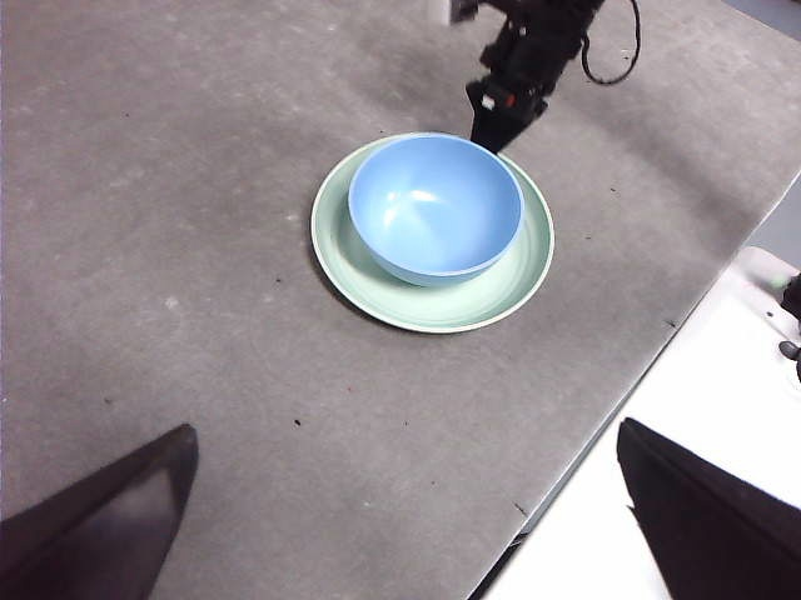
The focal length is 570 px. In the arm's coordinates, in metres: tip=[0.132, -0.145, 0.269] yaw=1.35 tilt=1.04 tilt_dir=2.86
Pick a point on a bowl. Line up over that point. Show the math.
Bowl: at (434, 203)
Going straight down, the gripper lands: below the picture
Gap right in the picture: about 0.044 m
Gap up in the picture: about 0.334 m
Picture right, in the arm's axes = (cos(yaw), sin(yaw)) = (cos(1.35), sin(1.35)) = (0.219, 0.976)
Picture up, in the arm's axes = (-sin(yaw), cos(yaw)) = (-0.976, 0.219)
Move = gap right * picture right + gap up * picture up = 0.044 * (0.219, 0.976) + 0.334 * (-0.976, 0.219) = (-0.316, 0.116) m
Goal = tip + move = (0.132, -0.145) + (-0.316, 0.116) = (-0.184, -0.029) m
Distance to move = sqrt((-0.316)^2 + 0.116^2) = 0.337 m
Lined up already (within 0.02 m)? 0.337 >= 0.02, so no
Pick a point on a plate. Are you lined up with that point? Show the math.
Plate: at (477, 303)
Going straight down, the gripper lands: below the picture
Gap right in the picture: about 0.078 m
Gap up in the picture: about 0.232 m
Picture right, in the arm's axes = (cos(yaw), sin(yaw)) = (cos(1.35), sin(1.35)) = (0.219, 0.976)
Picture up, in the arm's axes = (-sin(yaw), cos(yaw)) = (-0.976, 0.219)
Move = gap right * picture right + gap up * picture up = 0.078 * (0.219, 0.976) + 0.232 * (-0.976, 0.219) = (-0.209, 0.127) m
Goal = tip + move = (0.132, -0.145) + (-0.209, 0.127) = (-0.077, -0.018) m
Distance to move = sqrt((-0.209)^2 + 0.127^2) = 0.245 m
Lined up (within 0.02 m)? 0.245 >= 0.02, so no
